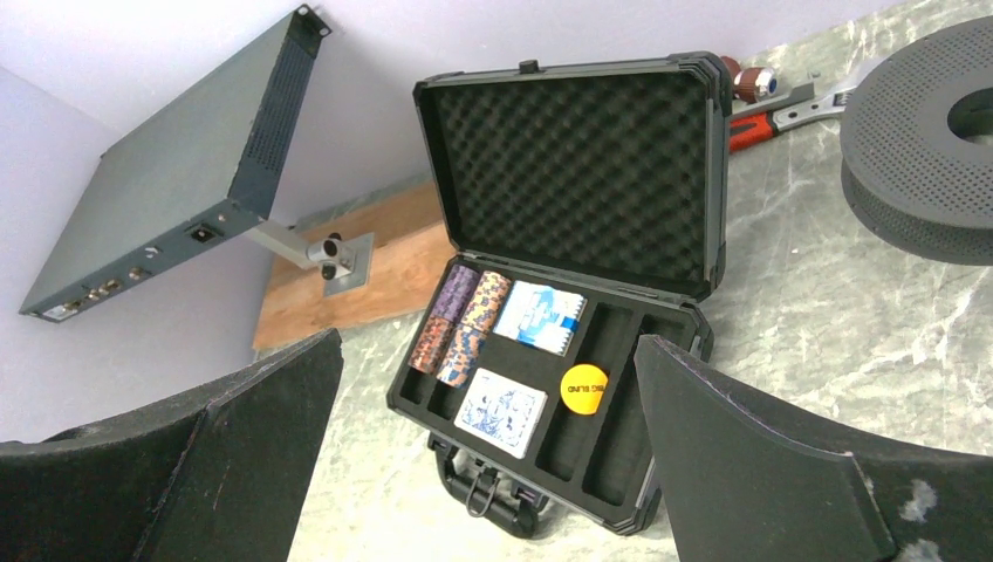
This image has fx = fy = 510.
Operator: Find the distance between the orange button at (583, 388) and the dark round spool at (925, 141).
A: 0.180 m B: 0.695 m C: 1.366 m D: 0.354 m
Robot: D
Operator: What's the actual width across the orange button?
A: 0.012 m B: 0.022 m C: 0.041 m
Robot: C
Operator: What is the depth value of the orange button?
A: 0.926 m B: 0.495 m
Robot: B
